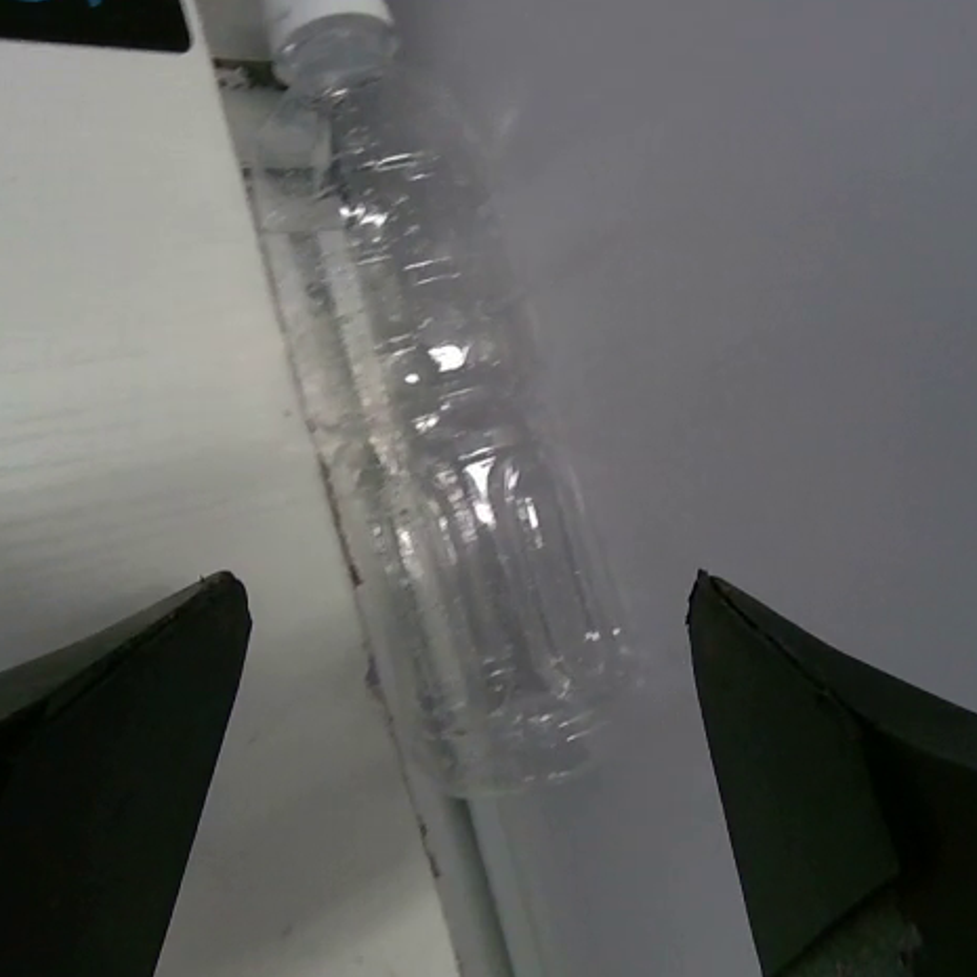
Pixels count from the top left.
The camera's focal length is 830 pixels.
What distance along the pointing axis separates the jaws from the slightly bottle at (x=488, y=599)? (in centimeters) Tell me briefly. -> 4.0 cm from the fingertips.
What lateral offset separates the slightly bottle from the gripper's fingertips? (in centimeters) Tell me briefly. -> 0.3 cm to the right.
